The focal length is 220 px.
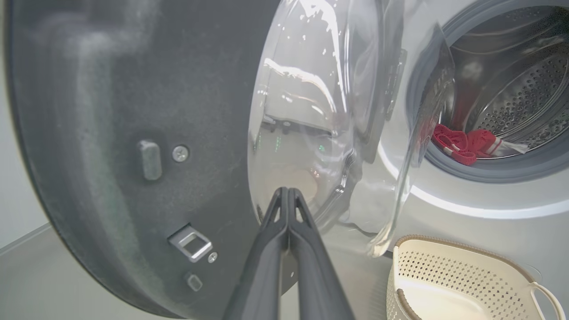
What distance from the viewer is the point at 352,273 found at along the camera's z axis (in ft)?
1.738

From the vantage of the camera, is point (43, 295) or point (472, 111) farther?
point (472, 111)

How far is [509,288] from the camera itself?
0.409 m

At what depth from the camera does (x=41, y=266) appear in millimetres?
534

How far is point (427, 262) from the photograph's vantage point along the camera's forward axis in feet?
1.571

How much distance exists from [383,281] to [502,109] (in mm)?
527

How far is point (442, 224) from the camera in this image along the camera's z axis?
0.457m

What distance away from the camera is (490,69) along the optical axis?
537 mm

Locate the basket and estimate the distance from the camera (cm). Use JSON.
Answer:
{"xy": [462, 284], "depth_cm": 47.0}

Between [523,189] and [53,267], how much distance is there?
106.5cm

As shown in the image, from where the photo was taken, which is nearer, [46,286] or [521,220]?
[521,220]

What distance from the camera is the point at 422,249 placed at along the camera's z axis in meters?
0.472

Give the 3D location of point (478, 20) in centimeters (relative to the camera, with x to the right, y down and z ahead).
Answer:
(29.1, -20.2, 30.9)

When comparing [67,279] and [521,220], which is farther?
[67,279]

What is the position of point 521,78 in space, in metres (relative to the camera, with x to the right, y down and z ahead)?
(0.566, -0.185, 0.486)

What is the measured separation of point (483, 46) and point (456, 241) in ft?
1.551

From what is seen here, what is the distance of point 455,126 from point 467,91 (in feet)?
0.330

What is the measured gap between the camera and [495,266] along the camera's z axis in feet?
1.392
